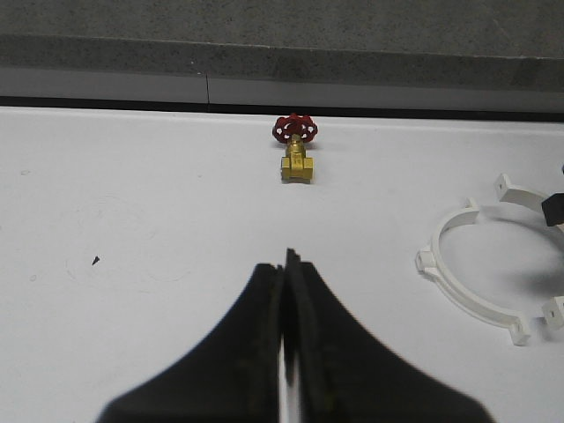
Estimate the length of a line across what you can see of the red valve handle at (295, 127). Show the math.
True size ≈ 5.0 cm
Edge pixels: (273, 128), (316, 127)
Apparent size = √((316 - 273)² + (128 - 127)²) = 43 px
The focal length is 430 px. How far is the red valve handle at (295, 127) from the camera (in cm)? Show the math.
Depth = focal length × true size / apparent size = 430 × 5.0 / 43 = 50.0 cm
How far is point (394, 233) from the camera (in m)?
0.44
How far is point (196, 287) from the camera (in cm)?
38.1
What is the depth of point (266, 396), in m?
0.06
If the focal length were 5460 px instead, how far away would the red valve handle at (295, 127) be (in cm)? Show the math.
Depth = focal length × true size / apparent size = 5460 × 5.0 / 43 = 634.9 cm
